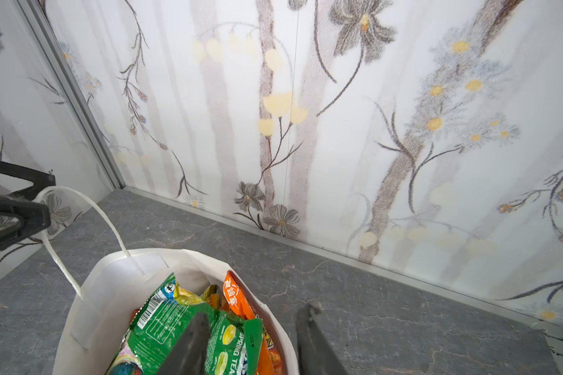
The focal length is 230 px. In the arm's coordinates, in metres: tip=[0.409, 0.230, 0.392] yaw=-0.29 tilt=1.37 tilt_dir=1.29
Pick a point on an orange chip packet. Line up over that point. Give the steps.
Orange chip packet: at (234, 296)
Going straight down, the gripper lands: below the picture
Gap right in the picture ≈ -0.023 m
Gap up in the picture ≈ 0.088 m
Picture right, in the arm's axes = (cos(yaw), sin(yaw)) = (cos(-0.29), sin(-0.29)) = (0.958, -0.286)
Picture up, in the arm's axes = (-sin(yaw), cos(yaw)) = (0.286, 0.958)
Move = gap right × picture right + gap up × picture up = -0.023 × (0.958, -0.286) + 0.088 × (0.286, 0.958) = (0.003, 0.091) m
Goal = tip + move = (0.409, 0.230) + (0.003, 0.091) = (0.412, 0.321) m
Length of the move = √(0.003² + 0.091²) = 0.091 m
Already lined up (within 0.02 m)? 0.091 ≥ 0.02, so no
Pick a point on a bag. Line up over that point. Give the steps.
Bag: at (124, 278)
Going straight down, the gripper lands: below the picture
Gap right in the picture ≈ -0.156 m
Gap up in the picture ≈ 0.114 m
Picture right, in the arm's axes = (cos(yaw), sin(yaw)) = (cos(-0.29), sin(-0.29)) = (0.958, -0.286)
Picture up, in the arm's axes = (-sin(yaw), cos(yaw)) = (0.286, 0.958)
Move = gap right × picture right + gap up × picture up = -0.156 × (0.958, -0.286) + 0.114 × (0.286, 0.958) = (-0.117, 0.154) m
Goal = tip + move = (0.409, 0.230) + (-0.117, 0.154) = (0.292, 0.384) m
Length of the move = √((-0.117)² + 0.154²) = 0.193 m
Already lined up (within 0.02 m)? 0.193 ≥ 0.02, so no
